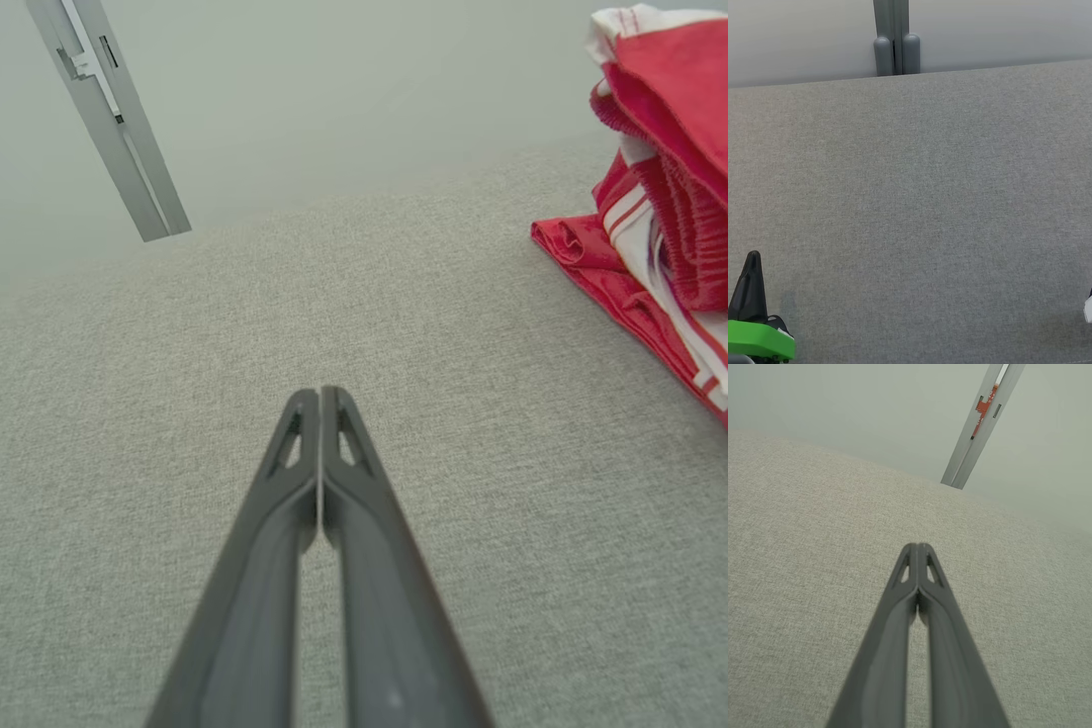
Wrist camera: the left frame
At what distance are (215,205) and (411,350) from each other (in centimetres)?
56.7

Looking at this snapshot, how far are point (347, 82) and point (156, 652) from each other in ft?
2.180

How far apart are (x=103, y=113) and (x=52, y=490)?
1.903 feet

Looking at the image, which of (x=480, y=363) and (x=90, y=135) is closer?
(x=480, y=363)

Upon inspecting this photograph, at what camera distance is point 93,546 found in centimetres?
19.0

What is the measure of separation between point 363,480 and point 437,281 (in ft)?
0.726

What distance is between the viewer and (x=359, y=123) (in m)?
0.673

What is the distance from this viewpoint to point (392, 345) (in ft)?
0.828

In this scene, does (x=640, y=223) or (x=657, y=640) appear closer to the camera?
(x=657, y=640)

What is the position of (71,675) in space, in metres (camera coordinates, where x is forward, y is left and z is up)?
(0.158, 0.100, -0.108)

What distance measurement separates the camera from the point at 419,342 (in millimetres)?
251

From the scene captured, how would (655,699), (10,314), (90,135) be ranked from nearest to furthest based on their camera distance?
1. (655,699)
2. (10,314)
3. (90,135)

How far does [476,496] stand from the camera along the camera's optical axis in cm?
19.0

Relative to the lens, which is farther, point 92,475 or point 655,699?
point 92,475

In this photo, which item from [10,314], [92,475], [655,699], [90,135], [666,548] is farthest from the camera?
[90,135]

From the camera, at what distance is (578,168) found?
382mm

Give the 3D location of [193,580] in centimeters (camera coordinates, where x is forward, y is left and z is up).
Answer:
(17.7, 6.2, -8.0)

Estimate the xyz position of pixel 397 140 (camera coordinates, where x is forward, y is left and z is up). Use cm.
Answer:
(69.7, -4.6, 30.9)

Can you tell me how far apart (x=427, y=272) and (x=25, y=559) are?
24.5cm

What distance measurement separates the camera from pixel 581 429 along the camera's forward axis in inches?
8.13

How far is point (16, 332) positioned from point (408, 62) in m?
0.565

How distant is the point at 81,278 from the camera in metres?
0.374

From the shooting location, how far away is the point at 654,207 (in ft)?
0.753
